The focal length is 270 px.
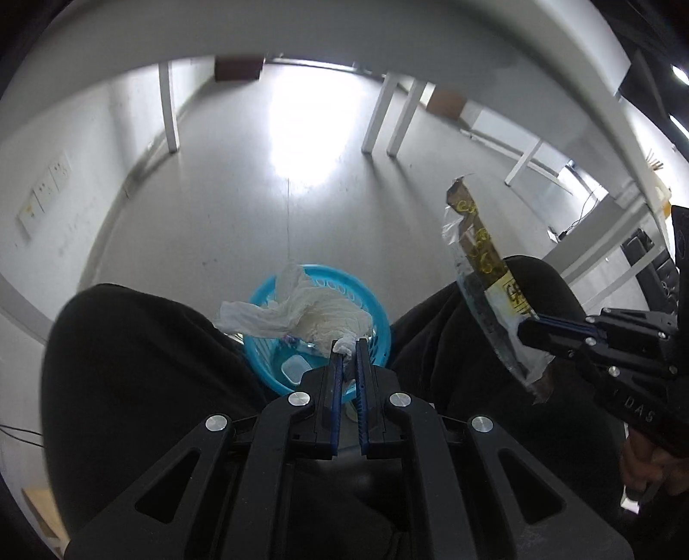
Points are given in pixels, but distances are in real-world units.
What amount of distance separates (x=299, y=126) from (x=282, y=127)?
0.326ft

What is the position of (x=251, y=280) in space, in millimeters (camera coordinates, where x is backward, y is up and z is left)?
(-723, 16, 271)

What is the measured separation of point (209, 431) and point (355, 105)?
6.652 ft

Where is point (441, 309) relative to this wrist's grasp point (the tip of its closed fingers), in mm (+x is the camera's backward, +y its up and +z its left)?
(-242, 1, -138)

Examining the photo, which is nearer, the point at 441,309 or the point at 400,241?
the point at 441,309

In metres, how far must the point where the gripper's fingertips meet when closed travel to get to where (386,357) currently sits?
0.350

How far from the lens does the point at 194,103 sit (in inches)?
49.87

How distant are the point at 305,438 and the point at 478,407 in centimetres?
24.9

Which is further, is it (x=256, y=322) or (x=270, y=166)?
(x=270, y=166)

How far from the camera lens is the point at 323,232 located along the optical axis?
34.26 inches

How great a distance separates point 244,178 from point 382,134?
2.934 ft

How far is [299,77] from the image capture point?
71.48 inches

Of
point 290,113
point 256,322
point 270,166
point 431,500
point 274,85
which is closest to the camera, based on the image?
point 431,500

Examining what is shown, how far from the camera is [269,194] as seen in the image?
91.2 centimetres

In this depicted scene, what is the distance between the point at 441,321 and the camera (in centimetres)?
35.7

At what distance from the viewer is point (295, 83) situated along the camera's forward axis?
1.692 metres

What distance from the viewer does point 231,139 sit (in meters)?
1.073

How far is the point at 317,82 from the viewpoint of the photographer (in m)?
1.808

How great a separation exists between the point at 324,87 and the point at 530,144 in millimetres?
1645

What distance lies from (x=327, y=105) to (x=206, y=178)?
1.079 meters

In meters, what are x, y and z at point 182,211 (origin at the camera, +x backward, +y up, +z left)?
(-0.791, 0.265, 0.588)

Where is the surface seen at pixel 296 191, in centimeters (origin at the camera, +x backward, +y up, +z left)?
(-94.9, 35.5, 18.9)

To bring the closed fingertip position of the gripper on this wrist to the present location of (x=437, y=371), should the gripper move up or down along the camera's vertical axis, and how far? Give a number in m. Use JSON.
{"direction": "down", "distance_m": 0.075}

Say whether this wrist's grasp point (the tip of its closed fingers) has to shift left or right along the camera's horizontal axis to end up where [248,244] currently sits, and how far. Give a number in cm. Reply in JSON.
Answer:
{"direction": "left", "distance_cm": 30.8}

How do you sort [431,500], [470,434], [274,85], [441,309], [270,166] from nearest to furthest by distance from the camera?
[431,500]
[470,434]
[441,309]
[270,166]
[274,85]

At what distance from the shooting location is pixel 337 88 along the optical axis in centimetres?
177.9

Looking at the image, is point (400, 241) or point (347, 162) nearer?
point (400, 241)
